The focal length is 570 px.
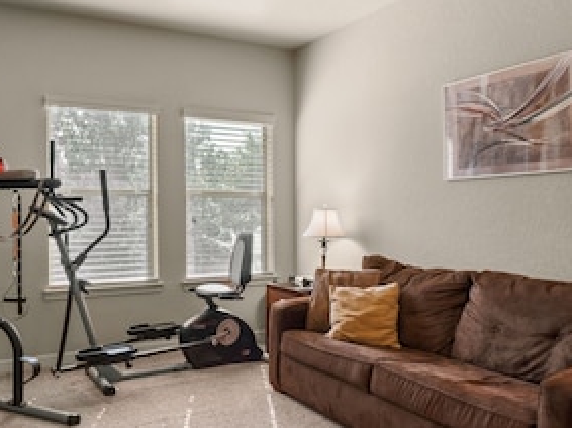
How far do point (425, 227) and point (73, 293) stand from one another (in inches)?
101

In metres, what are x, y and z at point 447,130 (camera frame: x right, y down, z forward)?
(1.10, -0.59, 4.08)

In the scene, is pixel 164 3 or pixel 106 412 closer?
pixel 106 412

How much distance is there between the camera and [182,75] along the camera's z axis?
5.00 m

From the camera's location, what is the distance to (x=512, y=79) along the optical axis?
3645 millimetres

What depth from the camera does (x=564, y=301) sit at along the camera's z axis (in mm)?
2785

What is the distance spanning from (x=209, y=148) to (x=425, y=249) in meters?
2.14

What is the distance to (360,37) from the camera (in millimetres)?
4832

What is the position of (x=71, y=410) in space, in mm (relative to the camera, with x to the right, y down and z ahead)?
(-1310, 1194, 3318)

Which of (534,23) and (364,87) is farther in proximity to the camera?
(364,87)

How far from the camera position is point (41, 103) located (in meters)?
4.31

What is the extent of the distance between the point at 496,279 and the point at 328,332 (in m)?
1.05

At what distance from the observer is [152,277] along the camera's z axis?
15.9ft

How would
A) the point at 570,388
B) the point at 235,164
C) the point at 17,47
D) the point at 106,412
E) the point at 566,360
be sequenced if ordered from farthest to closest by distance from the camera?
the point at 235,164
the point at 17,47
the point at 106,412
the point at 566,360
the point at 570,388

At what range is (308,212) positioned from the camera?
5503 millimetres

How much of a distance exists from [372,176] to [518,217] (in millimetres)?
1337

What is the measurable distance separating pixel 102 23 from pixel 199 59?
0.91 meters

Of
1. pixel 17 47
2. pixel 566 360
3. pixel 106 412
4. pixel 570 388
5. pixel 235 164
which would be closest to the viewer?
pixel 570 388

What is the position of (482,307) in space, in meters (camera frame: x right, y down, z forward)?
(1.02, 0.50, 3.14)

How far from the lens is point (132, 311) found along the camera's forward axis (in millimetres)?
4726

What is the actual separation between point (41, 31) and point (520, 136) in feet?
11.7

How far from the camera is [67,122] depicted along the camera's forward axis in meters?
4.44

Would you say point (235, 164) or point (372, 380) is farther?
point (235, 164)
